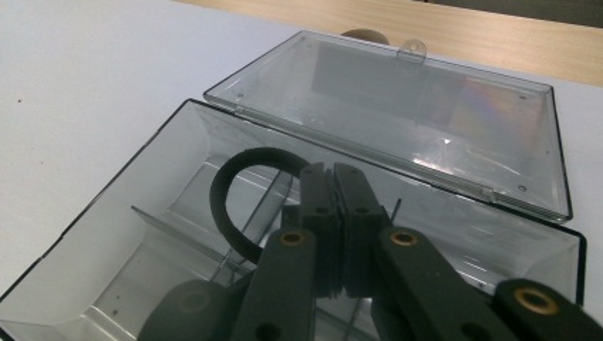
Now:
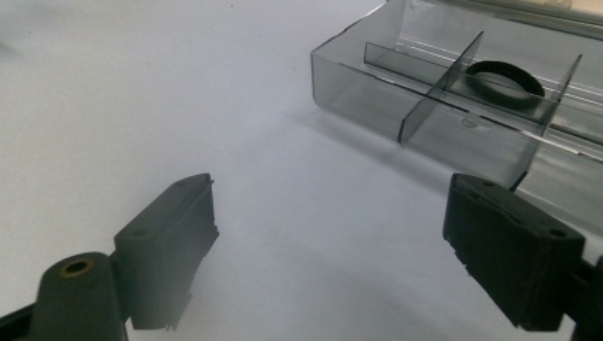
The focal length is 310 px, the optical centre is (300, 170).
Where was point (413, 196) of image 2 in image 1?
out of view
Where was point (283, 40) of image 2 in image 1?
[70, 166]
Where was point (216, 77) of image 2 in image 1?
out of view
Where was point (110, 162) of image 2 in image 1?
out of view
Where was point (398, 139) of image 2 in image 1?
out of view
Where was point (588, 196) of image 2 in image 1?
out of view
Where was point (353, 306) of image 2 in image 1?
out of view
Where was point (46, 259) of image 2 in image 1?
out of view
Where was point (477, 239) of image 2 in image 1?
on the gripper
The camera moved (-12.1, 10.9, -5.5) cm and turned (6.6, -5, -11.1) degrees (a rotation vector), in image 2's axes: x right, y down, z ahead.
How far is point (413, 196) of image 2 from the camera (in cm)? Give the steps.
Match in image 1: out of view, so can't triangulate
Depth: about 15.9 cm
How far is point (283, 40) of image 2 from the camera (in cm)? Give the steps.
Match in image 1: (70, 166)
Lens distortion: small
Without the rotation = (70, 166) rotated by (-6.6, 5, 11.1) degrees = (111, 162)
Shift in x = 111 - 283 = -172 px
Pixels from centre = 111 - 300 = -189 px
Depth = (focal length * move right - pixels from centre * move ahead) / shift = (310 * (-12.1) - (-189) * (-5.5)) / (-172) = (-3751 - 1039.5) / (-172) = -4790.5 / (-172) = 27.9 cm
